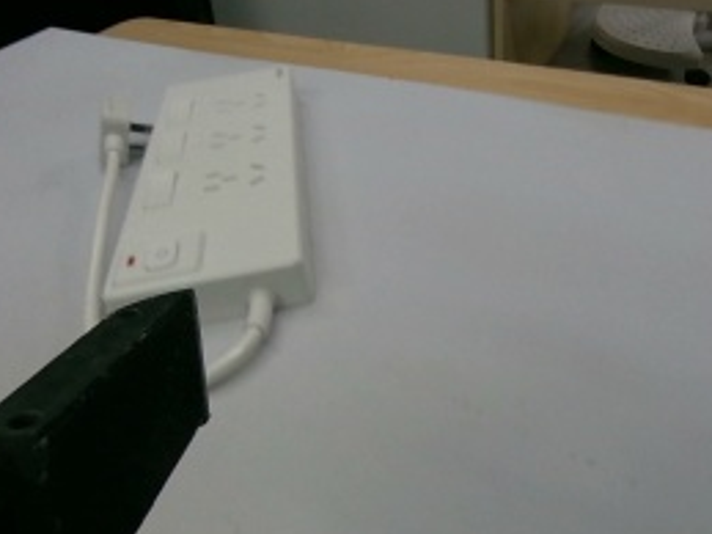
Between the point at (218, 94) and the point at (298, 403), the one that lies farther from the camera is the point at (218, 94).
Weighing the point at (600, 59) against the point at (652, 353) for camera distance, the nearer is the point at (652, 353).
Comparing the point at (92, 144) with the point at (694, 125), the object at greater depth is the point at (92, 144).
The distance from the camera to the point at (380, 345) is 0.246 m.
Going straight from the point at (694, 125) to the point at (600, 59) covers 1.552 m.
